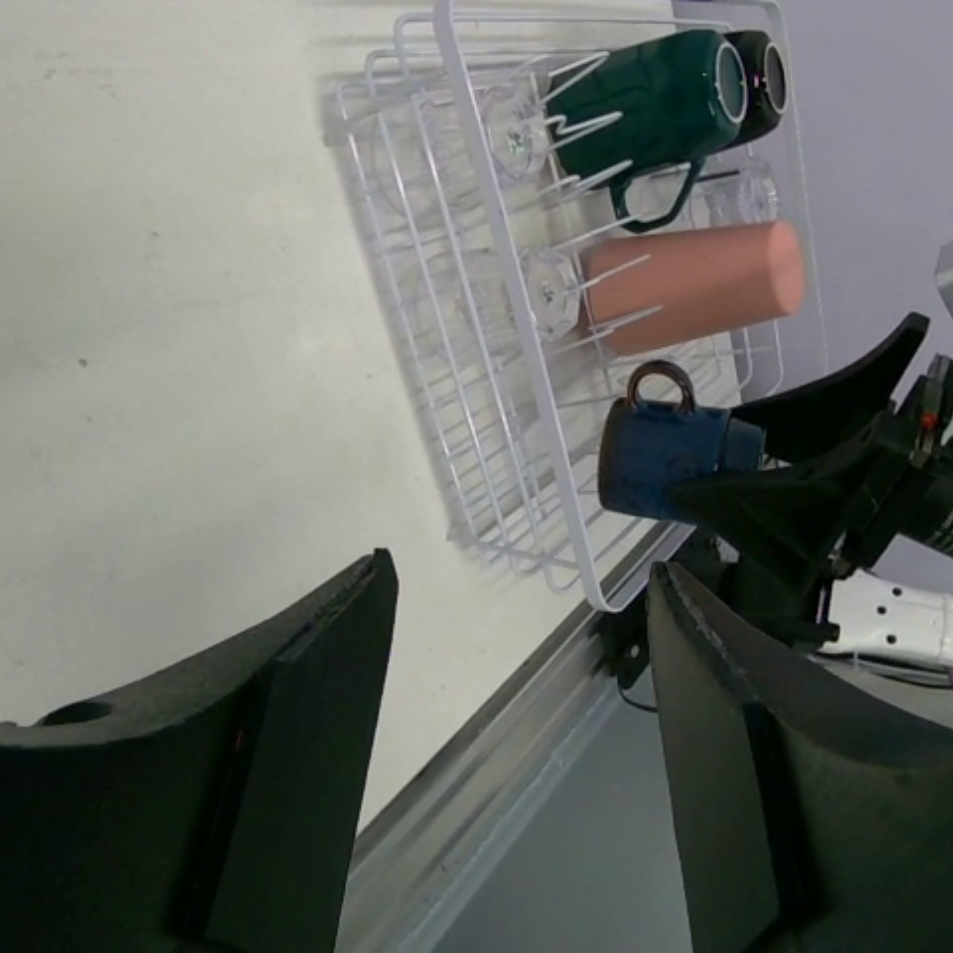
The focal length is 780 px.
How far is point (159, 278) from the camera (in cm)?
33.1
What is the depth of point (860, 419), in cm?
39.7
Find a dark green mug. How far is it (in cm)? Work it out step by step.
Position in the image: (676, 88)
Endpoints: (562, 164), (747, 102)
Span in the image = √((747 - 562)² + (164 - 102)²) = 195 px
Real span ≈ 12.2 cm
Depth = focal length × real span / span in the image = 780 × 12.2 / 195 = 48.8 cm
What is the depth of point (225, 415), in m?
0.358
